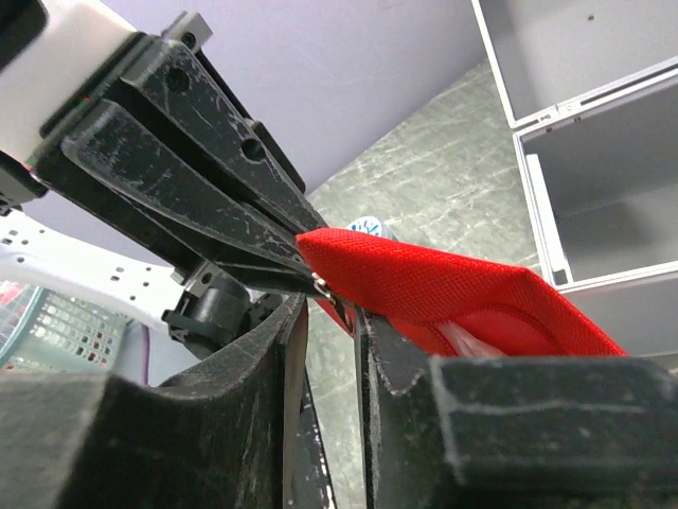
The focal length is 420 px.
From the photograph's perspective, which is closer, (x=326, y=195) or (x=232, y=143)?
(x=232, y=143)

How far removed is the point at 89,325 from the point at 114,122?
73.7cm

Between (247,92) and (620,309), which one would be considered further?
(247,92)

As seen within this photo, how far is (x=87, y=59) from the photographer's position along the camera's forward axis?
0.132 m

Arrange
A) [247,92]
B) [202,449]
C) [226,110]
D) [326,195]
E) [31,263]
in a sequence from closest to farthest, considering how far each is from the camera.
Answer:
[202,449], [226,110], [31,263], [247,92], [326,195]

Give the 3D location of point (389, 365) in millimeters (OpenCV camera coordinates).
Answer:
(8, 22, 81)

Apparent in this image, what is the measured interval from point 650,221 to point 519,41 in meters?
0.197

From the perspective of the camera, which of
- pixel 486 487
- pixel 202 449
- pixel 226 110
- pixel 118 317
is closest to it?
pixel 486 487

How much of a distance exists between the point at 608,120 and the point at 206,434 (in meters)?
0.373

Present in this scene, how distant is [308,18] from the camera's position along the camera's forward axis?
56.9 centimetres

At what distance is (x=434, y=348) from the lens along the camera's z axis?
140 mm

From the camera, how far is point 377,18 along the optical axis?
0.591 metres

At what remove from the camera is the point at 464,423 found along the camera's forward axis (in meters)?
0.031

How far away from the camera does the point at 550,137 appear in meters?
0.341

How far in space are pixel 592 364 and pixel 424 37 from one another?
684 millimetres

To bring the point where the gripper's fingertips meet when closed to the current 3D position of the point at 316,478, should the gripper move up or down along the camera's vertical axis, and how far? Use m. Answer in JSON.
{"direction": "down", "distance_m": 0.204}

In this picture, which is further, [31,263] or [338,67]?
[338,67]

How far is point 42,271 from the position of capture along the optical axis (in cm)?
40.0

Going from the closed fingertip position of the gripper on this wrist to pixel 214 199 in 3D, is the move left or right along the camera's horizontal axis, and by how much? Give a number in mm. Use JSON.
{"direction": "left", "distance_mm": 43}

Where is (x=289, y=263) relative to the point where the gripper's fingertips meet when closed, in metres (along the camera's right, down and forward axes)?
(-0.018, -0.012, 0.006)

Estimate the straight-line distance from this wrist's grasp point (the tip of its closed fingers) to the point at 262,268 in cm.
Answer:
3.8

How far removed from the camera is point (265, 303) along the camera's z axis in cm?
56.2

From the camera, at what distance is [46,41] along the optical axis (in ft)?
0.403

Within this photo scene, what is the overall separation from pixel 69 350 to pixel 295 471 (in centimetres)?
47.7

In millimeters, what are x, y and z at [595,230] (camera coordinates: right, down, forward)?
(230, -19, 381)

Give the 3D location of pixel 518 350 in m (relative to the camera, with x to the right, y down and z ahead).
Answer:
(0.058, 0.033, 0.140)
